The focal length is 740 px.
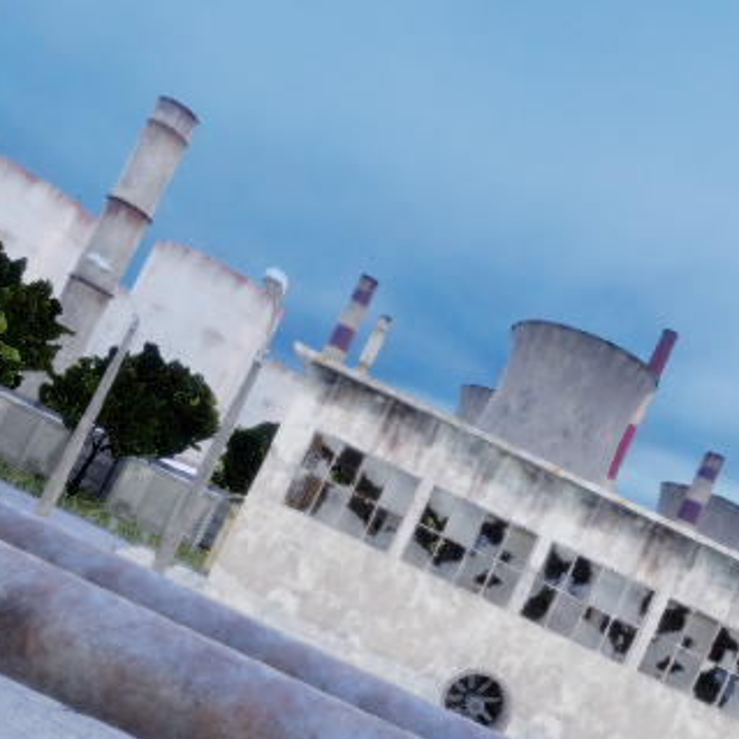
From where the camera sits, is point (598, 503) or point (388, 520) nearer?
point (598, 503)

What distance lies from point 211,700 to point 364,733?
771 mm

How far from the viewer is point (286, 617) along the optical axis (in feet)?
71.9

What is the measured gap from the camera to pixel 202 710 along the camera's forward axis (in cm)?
334

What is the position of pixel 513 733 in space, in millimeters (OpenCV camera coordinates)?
(4448, 11320, 21348)

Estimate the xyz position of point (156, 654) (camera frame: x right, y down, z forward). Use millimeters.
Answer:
(-1036, 1407, 3444)

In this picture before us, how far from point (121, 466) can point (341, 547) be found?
89.3ft

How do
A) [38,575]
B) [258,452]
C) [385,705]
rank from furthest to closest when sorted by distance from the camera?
1. [258,452]
2. [385,705]
3. [38,575]

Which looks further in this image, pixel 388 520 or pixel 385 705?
pixel 388 520

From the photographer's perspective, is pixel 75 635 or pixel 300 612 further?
pixel 300 612

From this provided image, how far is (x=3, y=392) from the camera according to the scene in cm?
4455

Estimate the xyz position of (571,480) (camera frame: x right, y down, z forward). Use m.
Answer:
(6.23, 3.60, 22.49)

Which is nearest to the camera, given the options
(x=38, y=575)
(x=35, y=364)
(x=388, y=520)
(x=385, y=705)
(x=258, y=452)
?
(x=38, y=575)

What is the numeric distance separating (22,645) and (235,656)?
1007 millimetres

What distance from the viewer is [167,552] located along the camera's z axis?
17.9 meters

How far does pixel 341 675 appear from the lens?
4.46 metres

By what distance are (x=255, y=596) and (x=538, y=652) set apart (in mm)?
8925

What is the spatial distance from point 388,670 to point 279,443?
306 inches

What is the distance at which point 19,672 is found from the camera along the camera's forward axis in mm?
3416

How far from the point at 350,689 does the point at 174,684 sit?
4.60 feet

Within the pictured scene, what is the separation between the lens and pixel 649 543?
74.0 ft

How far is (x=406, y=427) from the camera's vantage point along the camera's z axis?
23.1 metres

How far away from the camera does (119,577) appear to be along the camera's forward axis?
4517 millimetres
